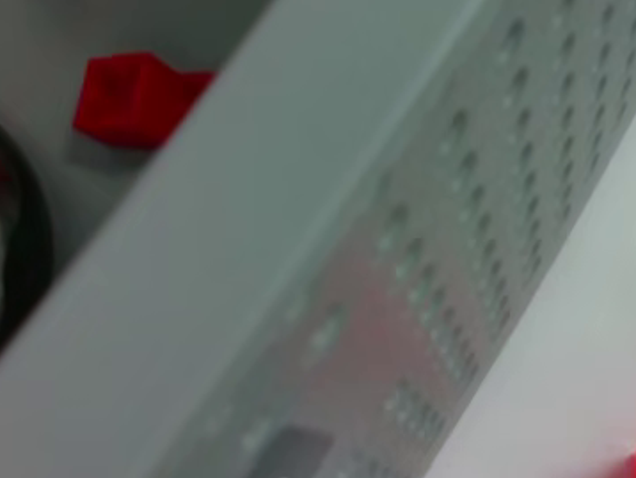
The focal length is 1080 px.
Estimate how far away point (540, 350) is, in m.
0.209
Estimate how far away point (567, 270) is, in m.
0.212
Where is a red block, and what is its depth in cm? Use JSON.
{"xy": [134, 98], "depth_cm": 21.4}
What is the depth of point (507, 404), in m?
0.207
